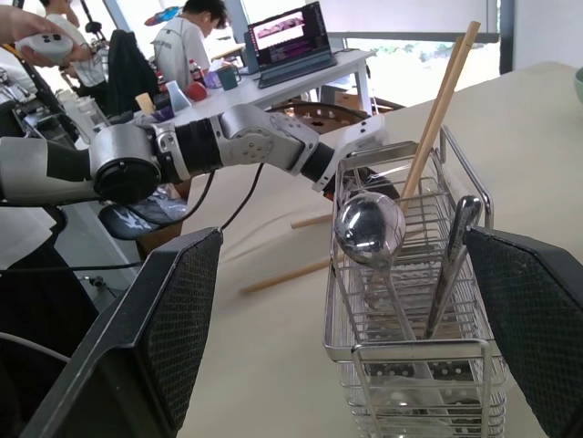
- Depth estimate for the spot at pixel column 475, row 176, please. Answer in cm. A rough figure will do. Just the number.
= 17
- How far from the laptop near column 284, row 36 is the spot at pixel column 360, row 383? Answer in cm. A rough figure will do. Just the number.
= 154
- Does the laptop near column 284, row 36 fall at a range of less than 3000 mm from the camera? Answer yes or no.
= Yes
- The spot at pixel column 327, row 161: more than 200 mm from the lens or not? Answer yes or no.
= Yes
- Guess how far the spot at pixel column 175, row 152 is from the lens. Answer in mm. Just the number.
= 375
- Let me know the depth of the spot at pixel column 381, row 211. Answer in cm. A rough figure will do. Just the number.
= 22
